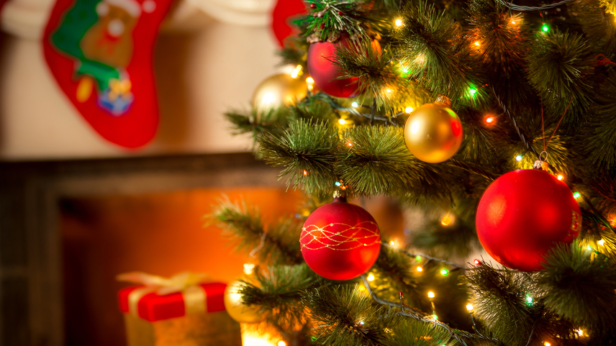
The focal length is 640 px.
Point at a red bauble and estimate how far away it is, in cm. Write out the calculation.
Location: (526, 218)
Endpoints: (483, 246), (570, 190)
Apparent size = sqrt((570 - 483)**2 + (246 - 190)**2) = 103 px
True size ~ 7.8 cm
Depth = focal length * true size / apparent size = 640 * 7.8 / 103 = 48.5 cm
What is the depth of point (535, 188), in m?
0.484
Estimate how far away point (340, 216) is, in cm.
56.2
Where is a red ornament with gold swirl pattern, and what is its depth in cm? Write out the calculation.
Location: (340, 240)
Endpoints: (301, 238), (380, 242)
Apparent size = sqrt((380 - 301)**2 + (242 - 238)**2) = 79 px
True size ~ 7.0 cm
Depth = focal length * true size / apparent size = 640 * 7.0 / 79 = 56.7 cm
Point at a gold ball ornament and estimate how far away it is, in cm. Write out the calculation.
Location: (433, 131)
Endpoints: (427, 162), (442, 96)
Apparent size = sqrt((442 - 427)**2 + (162 - 96)**2) = 68 px
True size ~ 5.6 cm
Depth = focal length * true size / apparent size = 640 * 5.6 / 68 = 52.7 cm
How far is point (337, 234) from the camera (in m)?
0.556
